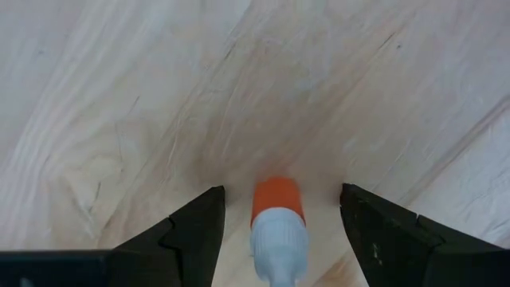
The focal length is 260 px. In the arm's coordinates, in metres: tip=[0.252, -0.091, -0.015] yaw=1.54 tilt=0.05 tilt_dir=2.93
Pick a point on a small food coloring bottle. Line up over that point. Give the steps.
Small food coloring bottle: at (277, 202)
Where the gripper would land: (280, 191)
Gap right in the image: about -0.003 m
Gap up in the image: about 0.006 m (measured in the arm's xy plane; from this camera angle, the point appears below the landing spot)
Image right, in the arm's axes = (cos(yaw), sin(yaw)) = (cos(1.54), sin(1.54)) = (0.031, 1.000)
Image up, in the arm's axes = (-sin(yaw), cos(yaw)) = (-1.000, 0.031)
Move = gap right * image right + gap up * image up = -0.003 * (0.031, 1.000) + 0.006 * (-1.000, 0.031) = (-0.006, -0.003) m
New position = tip + move = (0.252, -0.091) + (-0.006, -0.003) = (0.246, -0.094) m
Length of the move = sqrt((-0.006)^2 + (-0.003)^2) = 0.007 m
Lined up to begin with (within 0.02 m)? 0.007 < 0.02, so yes
